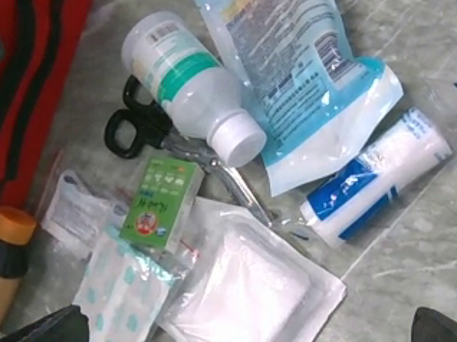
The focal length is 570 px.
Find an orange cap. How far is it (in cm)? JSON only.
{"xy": [10, 226], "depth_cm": 39.0}
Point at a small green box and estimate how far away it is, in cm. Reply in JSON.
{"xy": [167, 190], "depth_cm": 35.0}
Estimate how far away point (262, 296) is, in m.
0.324
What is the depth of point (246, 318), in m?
0.327
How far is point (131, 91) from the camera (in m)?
0.385
